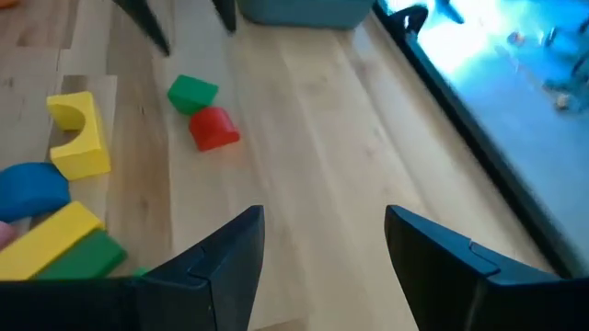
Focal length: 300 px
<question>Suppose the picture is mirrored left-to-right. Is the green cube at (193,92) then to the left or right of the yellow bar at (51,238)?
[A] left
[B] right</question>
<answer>A</answer>
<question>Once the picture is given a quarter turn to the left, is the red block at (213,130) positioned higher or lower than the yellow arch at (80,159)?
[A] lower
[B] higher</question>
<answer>B</answer>
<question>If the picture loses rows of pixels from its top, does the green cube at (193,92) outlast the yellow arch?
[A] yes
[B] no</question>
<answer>B</answer>
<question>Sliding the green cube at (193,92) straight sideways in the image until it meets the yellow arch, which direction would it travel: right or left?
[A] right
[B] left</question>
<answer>B</answer>
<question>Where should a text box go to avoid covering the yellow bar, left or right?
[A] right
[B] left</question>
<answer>A</answer>
